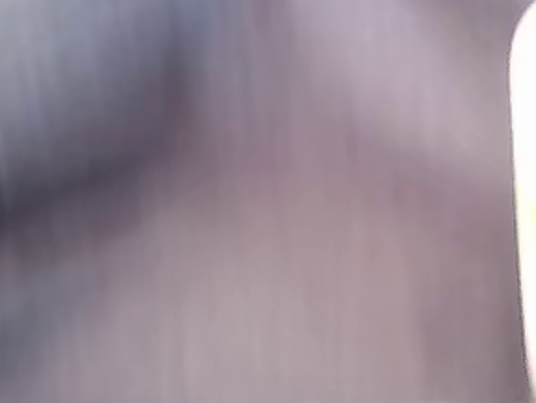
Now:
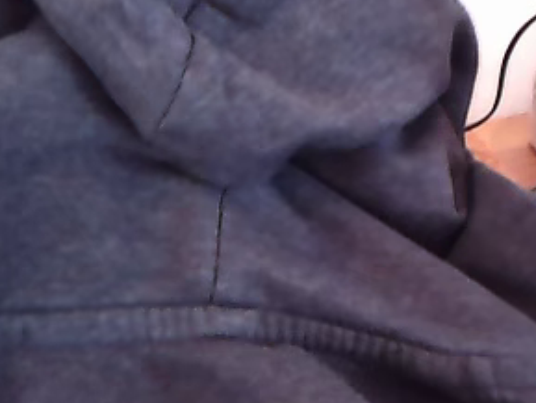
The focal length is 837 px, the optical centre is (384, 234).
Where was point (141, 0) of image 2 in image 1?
out of view
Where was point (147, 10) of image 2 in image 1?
out of view
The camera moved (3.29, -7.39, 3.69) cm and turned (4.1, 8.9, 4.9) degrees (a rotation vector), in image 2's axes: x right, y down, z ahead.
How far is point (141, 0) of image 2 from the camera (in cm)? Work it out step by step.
In image 1: out of view, so can't triangulate
Estimated depth ≈ 26.4 cm
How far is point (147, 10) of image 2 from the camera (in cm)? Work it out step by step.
In image 1: out of view, so can't triangulate
Estimated depth ≈ 26.4 cm
